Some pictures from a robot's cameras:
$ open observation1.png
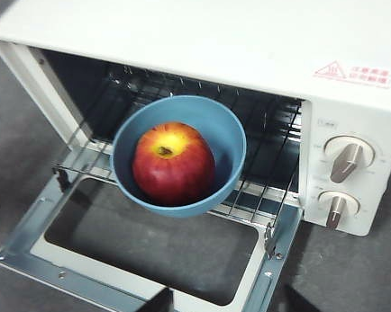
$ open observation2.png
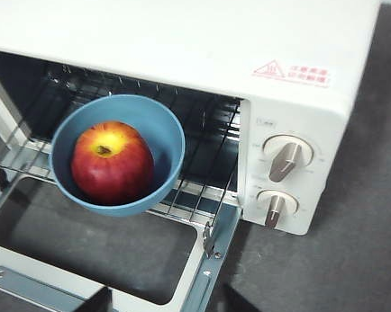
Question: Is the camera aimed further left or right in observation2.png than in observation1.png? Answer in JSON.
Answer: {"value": "right"}

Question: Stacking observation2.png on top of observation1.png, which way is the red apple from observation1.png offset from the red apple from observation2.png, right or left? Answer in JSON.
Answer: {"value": "right"}

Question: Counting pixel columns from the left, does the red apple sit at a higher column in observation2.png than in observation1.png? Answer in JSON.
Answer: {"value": "no"}

